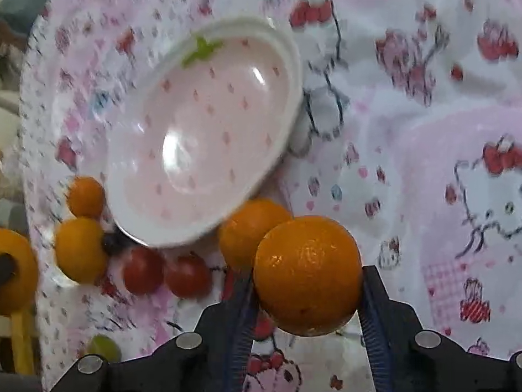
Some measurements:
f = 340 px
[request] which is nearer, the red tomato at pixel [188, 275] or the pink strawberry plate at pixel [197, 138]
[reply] The red tomato.
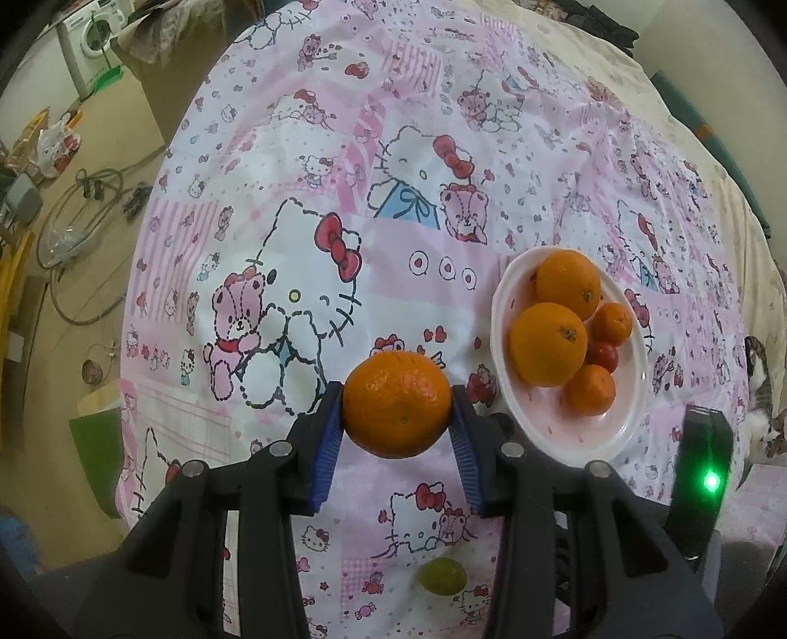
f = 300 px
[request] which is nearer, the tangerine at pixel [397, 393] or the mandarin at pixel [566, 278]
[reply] The tangerine.
